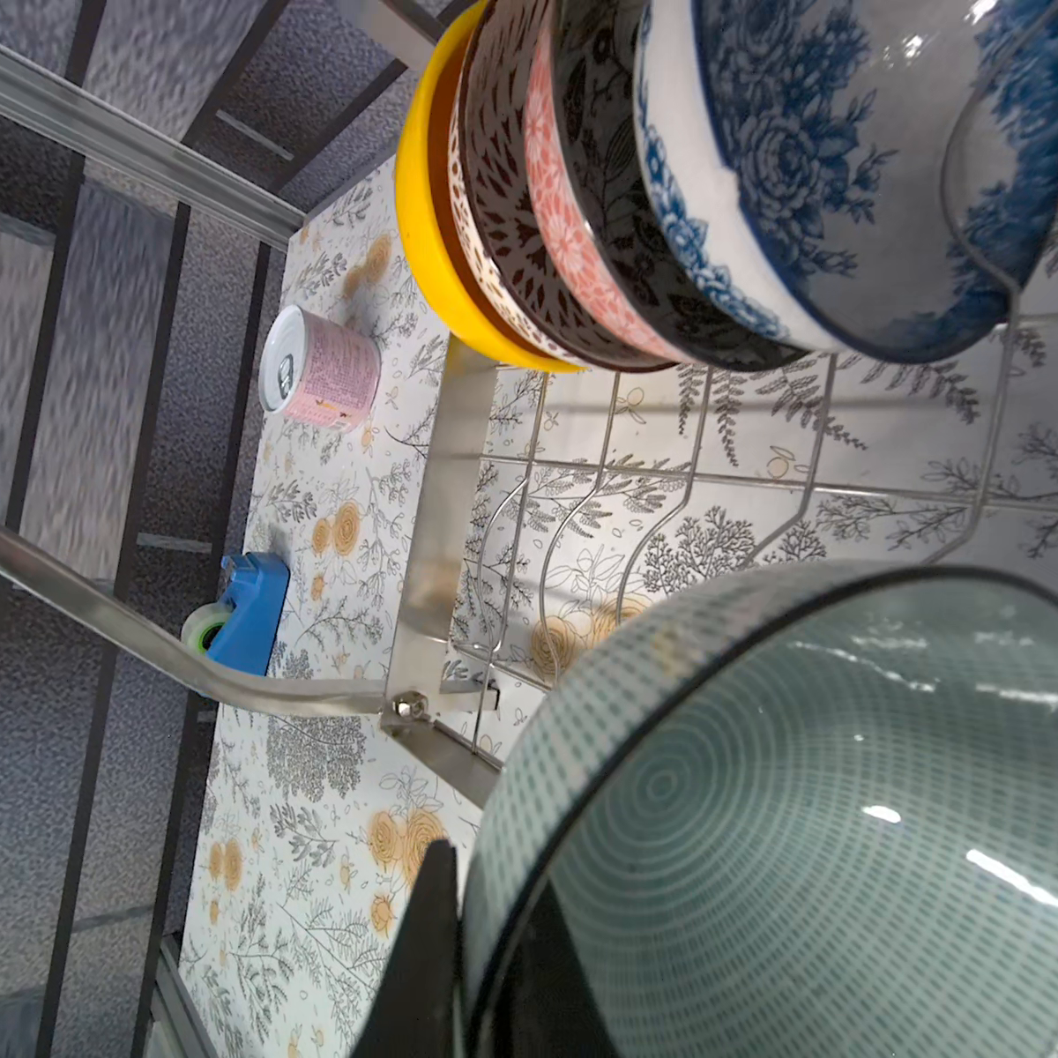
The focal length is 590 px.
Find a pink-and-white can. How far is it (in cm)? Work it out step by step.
Pixel: (316, 358)
Endpoints: (263, 353), (377, 385)
Size in pixels = sqrt((377 - 263)**2 + (385 - 353)**2) = 118 px
True size ~ 9.1 cm
Distance = focal length * true size / size in pixels = 590 * 9.1 / 118 = 45.5 cm
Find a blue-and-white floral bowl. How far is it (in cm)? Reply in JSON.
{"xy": [798, 100], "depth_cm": 17.2}
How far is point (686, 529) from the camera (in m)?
0.242
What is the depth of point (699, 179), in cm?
11.9
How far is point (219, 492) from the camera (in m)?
0.649
